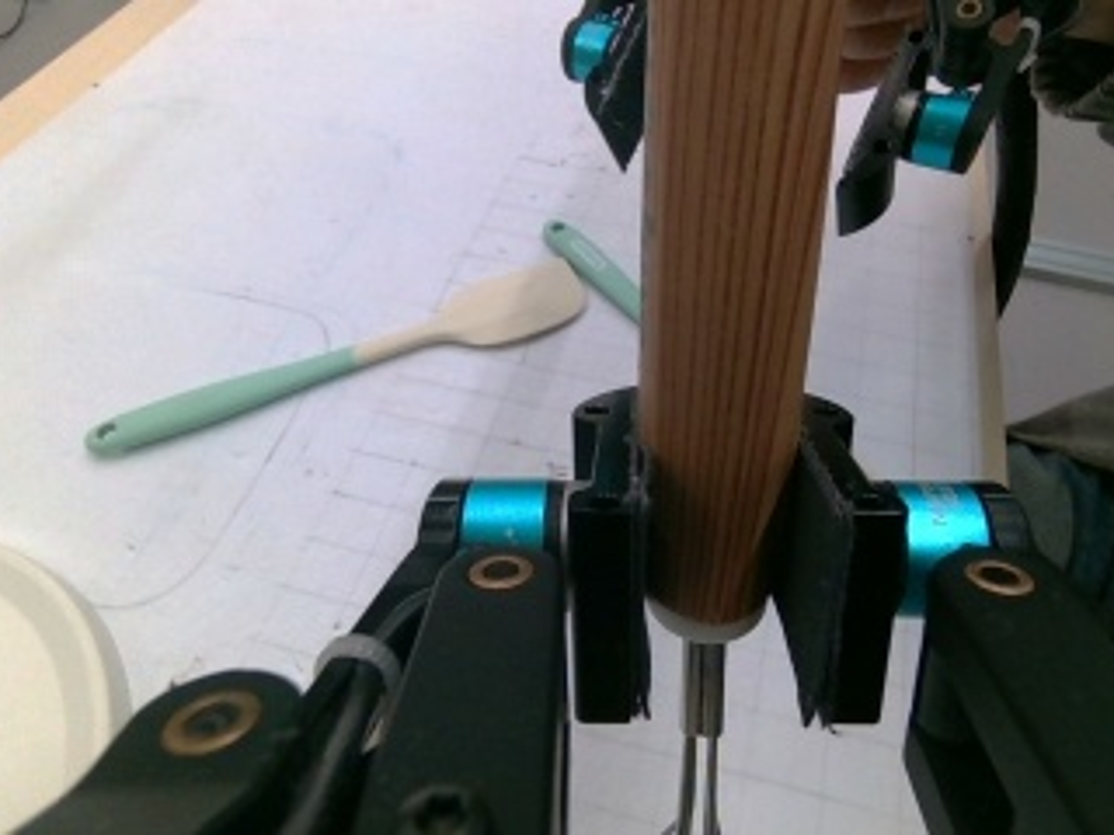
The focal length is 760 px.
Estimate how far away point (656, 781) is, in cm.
22.8
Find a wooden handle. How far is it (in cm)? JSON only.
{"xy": [743, 53], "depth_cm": 7.1}
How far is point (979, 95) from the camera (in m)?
0.167
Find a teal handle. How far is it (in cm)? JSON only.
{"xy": [210, 405], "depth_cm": 29.8}
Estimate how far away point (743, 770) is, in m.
0.230
